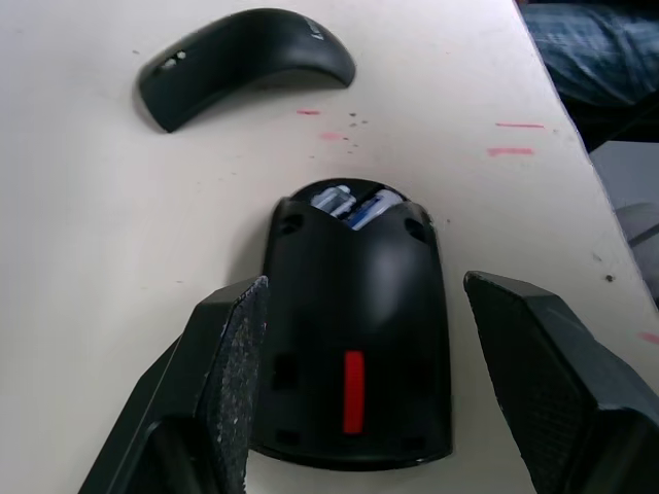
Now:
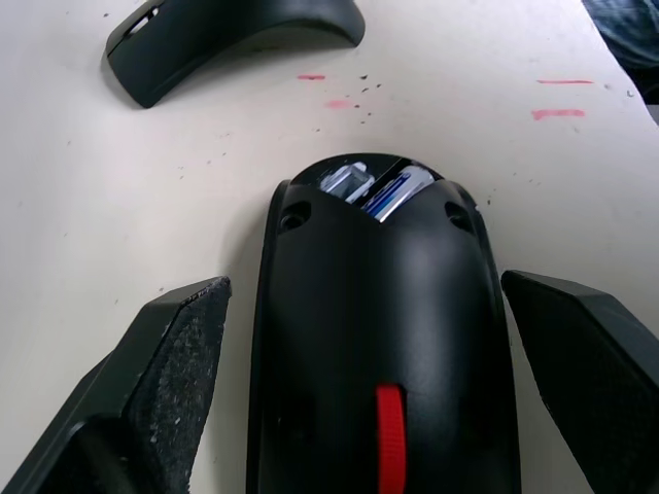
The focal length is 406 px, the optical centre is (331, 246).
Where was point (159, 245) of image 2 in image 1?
[178, 245]
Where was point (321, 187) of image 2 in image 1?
[312, 204]
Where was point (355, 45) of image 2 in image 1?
[346, 87]
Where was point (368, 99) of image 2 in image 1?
[354, 133]
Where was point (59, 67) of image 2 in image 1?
[95, 94]
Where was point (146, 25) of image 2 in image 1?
[174, 66]
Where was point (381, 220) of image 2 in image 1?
[356, 230]
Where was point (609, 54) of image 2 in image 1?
[559, 103]
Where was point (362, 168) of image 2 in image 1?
[346, 190]
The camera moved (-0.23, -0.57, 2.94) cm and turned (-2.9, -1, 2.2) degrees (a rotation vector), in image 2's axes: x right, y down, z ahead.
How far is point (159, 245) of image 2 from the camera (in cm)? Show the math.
In image 1: (178, 245)
Lens distortion: small
With the camera's turn undone = (178, 245) rotated by (2.9, 1, -2.2) degrees = (186, 230)
Parallax in x = 186 − 159 = 27 px
Pixels from centre = 186 − 331 = -145 px
Depth = (focal length × move right − pixels from centre × move ahead) ÷ parallax = (406 × (-0.23) − (-145) × 2.94) ÷ 27 = (-93.38 − (-426.3)) ÷ 27 = 332.92 ÷ 27 = 12.3 cm
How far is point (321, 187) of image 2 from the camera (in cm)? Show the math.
In image 1: (312, 204)
Lens distortion: small
With the camera's turn undone = (312, 204) rotated by (2.9, 1, -2.2) degrees = (317, 184)
Parallax in x = 317 − 321 = -4 px, too small to triangulate
Depth by eye ≈ 11.1 cm
